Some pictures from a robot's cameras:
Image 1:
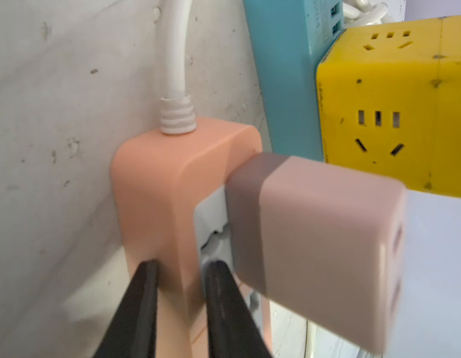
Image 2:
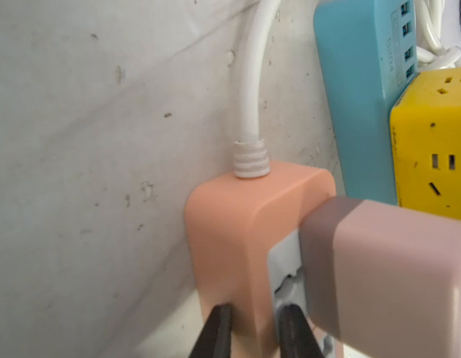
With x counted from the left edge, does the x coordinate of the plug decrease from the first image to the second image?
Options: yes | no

no

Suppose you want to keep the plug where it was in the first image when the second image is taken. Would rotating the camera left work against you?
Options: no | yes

yes

